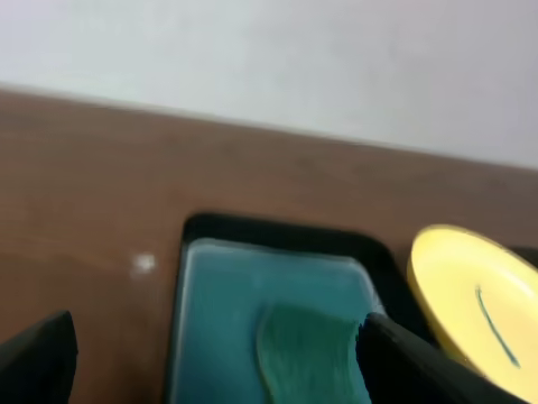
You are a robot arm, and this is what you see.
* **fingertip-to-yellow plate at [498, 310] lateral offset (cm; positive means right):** 24.6
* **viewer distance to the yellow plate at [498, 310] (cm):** 31.7
